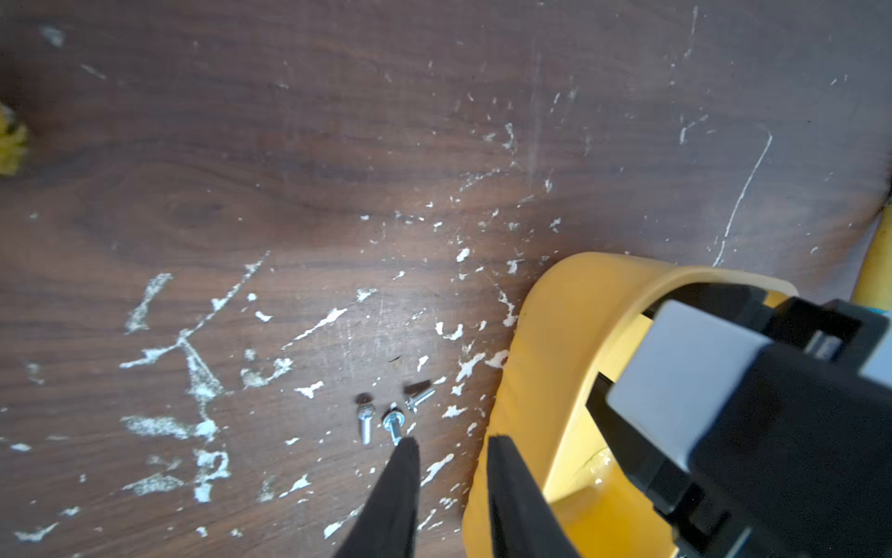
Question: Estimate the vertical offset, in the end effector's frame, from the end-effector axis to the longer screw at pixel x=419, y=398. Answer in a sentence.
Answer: Go 48 mm down.

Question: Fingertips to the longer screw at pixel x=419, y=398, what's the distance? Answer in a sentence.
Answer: I estimate 83 mm.

